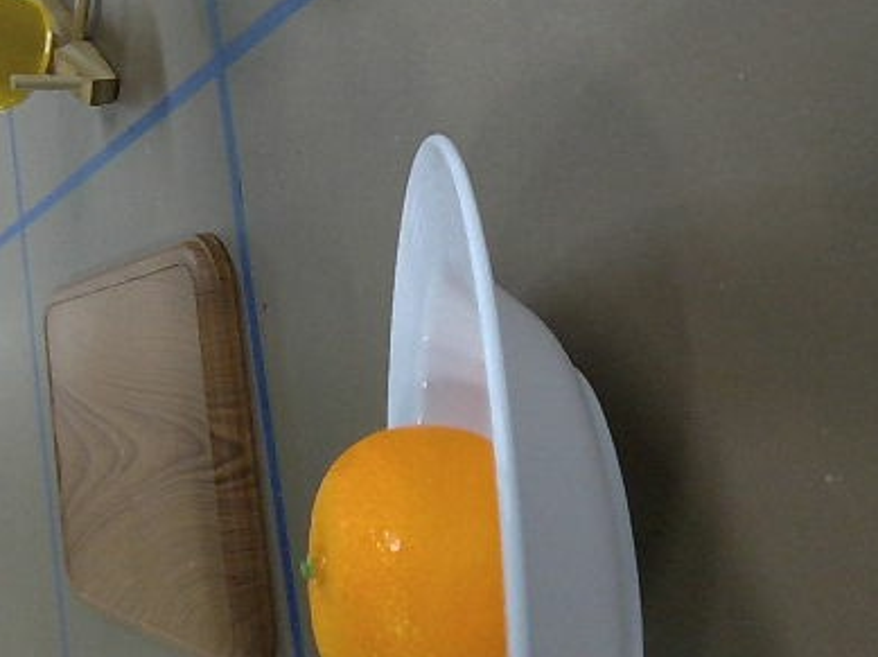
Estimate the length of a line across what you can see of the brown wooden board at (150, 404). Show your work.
Actual size ≈ 20.4 cm
Edges: (136, 262), (176, 644)
Apparent size = √((176 - 136)² + (644 - 262)²) = 384 px
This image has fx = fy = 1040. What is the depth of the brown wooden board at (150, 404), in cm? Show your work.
Distance from the camera = focal length · actual size / apparent size = 1040 · 20.4 / 384 = 55.2 cm
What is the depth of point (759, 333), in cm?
25.3
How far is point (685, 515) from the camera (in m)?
0.271
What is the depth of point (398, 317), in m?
0.339
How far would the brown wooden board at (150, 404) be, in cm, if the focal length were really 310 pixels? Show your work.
Distance from the camera = focal length · actual size / apparent size = 310 · 20.4 / 384 = 16.5 cm
